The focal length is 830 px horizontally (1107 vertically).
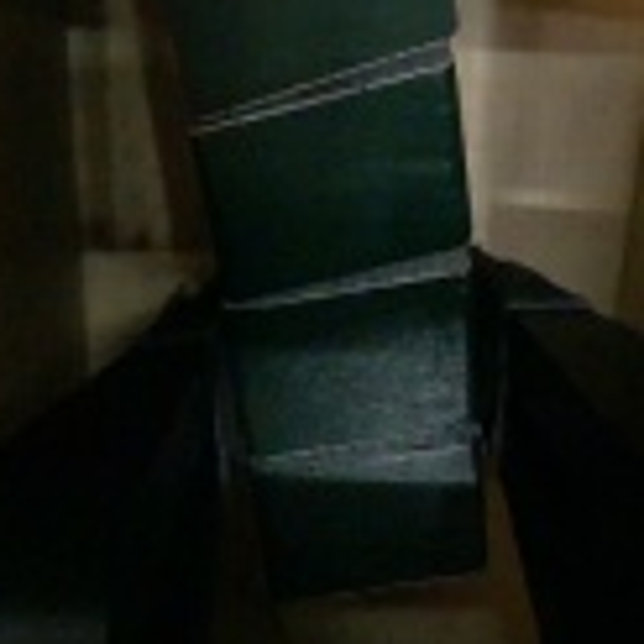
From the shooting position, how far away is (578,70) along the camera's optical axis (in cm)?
15.1

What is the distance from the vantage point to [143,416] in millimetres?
95

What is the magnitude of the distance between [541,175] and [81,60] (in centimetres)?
8.7

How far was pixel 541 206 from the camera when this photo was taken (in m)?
0.159

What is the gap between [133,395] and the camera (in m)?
0.099

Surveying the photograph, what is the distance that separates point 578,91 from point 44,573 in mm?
118

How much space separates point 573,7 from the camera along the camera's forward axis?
0.484 feet

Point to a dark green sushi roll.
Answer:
(332, 206)

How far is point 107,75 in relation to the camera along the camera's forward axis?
14.3 centimetres

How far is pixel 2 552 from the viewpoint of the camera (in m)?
0.074

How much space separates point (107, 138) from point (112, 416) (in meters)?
0.063

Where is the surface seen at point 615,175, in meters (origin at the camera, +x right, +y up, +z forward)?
(0.057, 0.021, 0.158)

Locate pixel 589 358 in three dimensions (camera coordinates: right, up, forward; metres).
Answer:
(0.033, -0.003, 0.103)

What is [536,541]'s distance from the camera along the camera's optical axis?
0.385 feet
